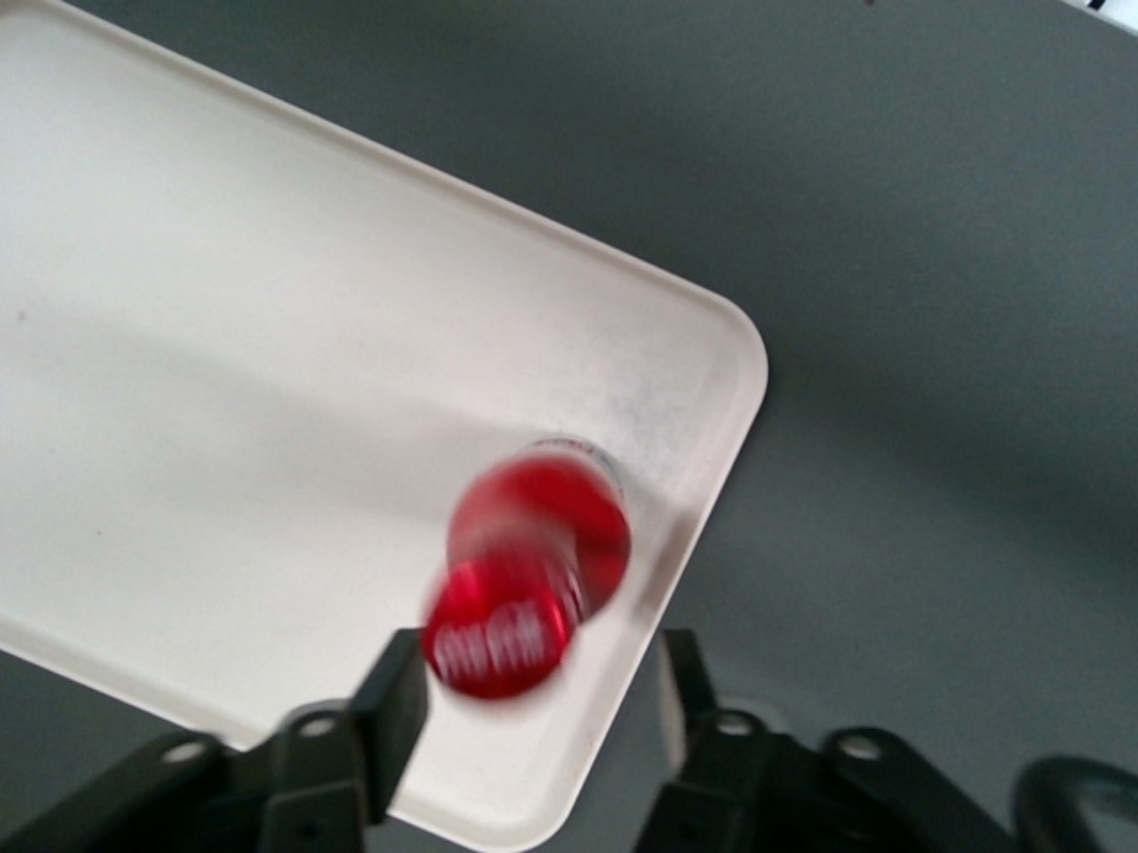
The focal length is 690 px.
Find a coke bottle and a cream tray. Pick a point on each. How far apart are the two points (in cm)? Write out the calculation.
Coke bottle: at (532, 551), depth ≈ 14.1 cm
Cream tray: at (267, 354), depth ≈ 29.6 cm
Gap across the image ≈ 13.8 cm
Depth gap = 29.6 − 14.1 = 15.5 cm
Distance = √(gap across the image² + depth gap²) = √(13.8² + 15.5²) = 20.8 cm
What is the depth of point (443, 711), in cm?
31.0
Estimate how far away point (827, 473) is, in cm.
30.2
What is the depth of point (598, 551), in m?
0.195
